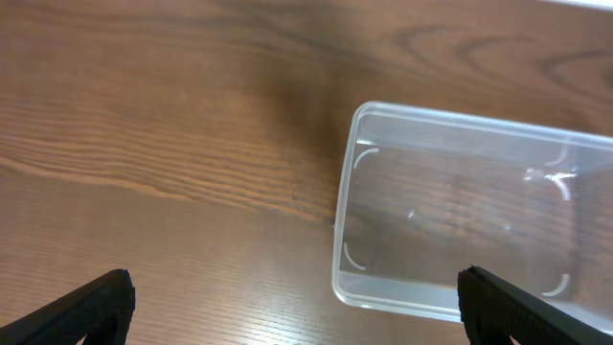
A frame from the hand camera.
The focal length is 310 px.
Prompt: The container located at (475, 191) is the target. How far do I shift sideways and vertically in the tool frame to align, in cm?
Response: right: 20.8; down: 11.8

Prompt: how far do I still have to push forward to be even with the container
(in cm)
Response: 26.6

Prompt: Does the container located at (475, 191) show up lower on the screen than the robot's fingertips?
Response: no

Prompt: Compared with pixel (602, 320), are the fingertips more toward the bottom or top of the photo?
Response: top

